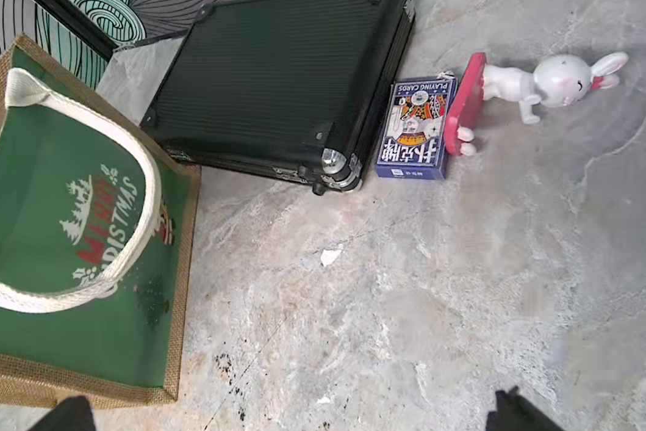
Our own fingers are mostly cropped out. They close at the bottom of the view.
Along the gripper's pointing direction, how far is the fingertip plane from the black case located at <272, 96>? Reply in plain English.
Along where the gripper points, the separation between its tips and the black case located at <272, 96> is 14.0in.
Please report the left/right offset of the black case located at <272, 96> from the gripper. Reply in plain English.
Compared with the fingertips, the black case located at <272, 96> sits off to the side by 0.4in left.
